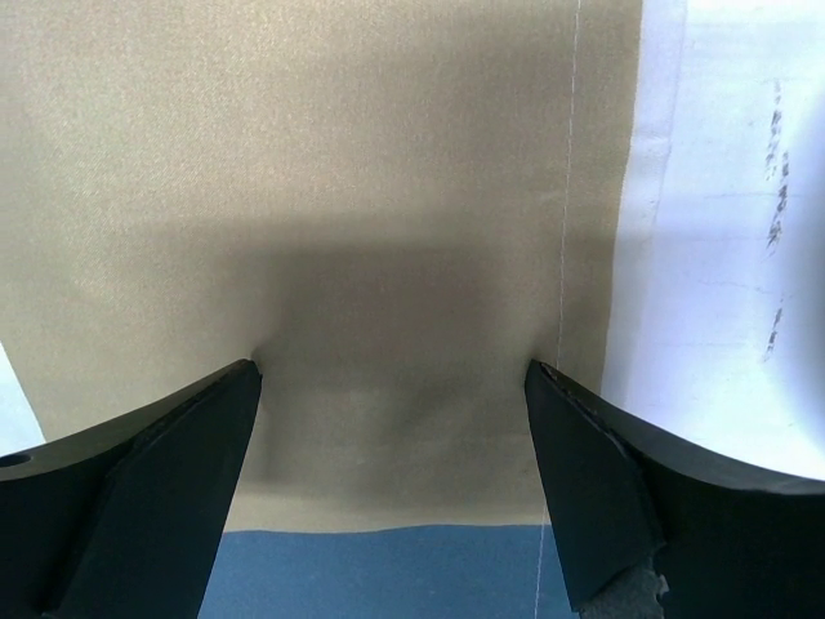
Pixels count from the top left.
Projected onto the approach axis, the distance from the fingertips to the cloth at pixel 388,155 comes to 3 cm.
